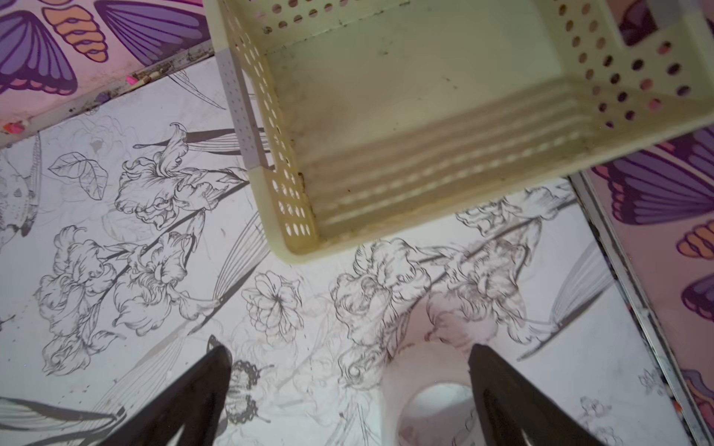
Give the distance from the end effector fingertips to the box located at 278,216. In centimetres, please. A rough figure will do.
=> 10 cm, roughly.
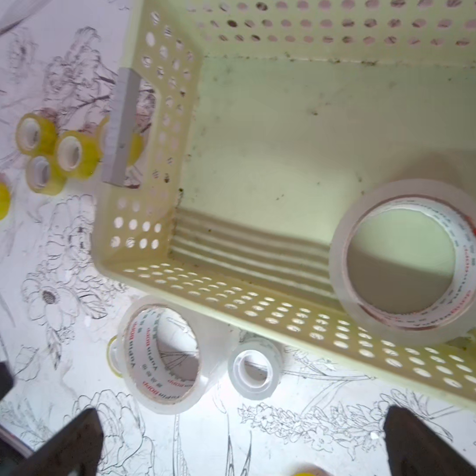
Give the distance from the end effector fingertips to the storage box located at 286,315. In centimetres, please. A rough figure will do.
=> 12 cm, roughly.
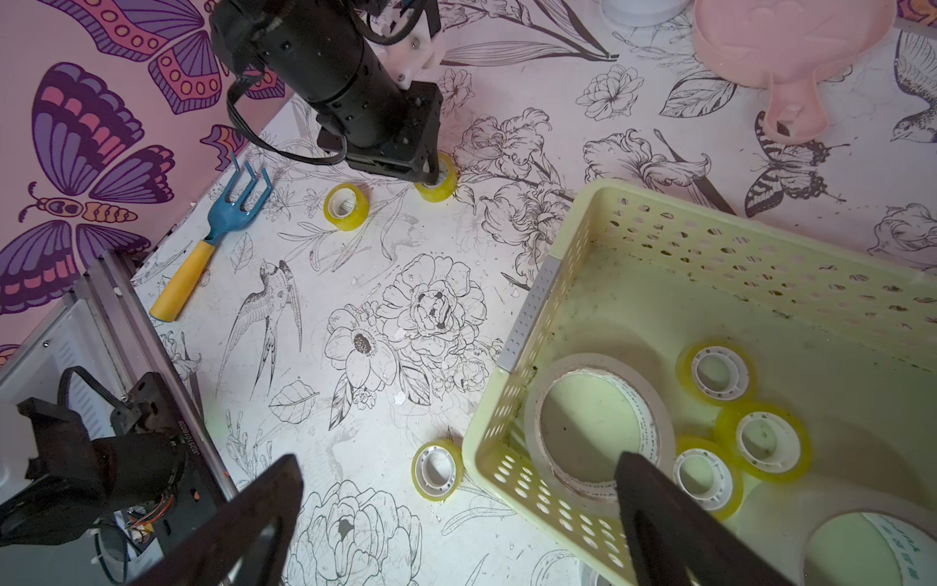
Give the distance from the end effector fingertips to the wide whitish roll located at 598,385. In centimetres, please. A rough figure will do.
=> 21 cm, roughly.
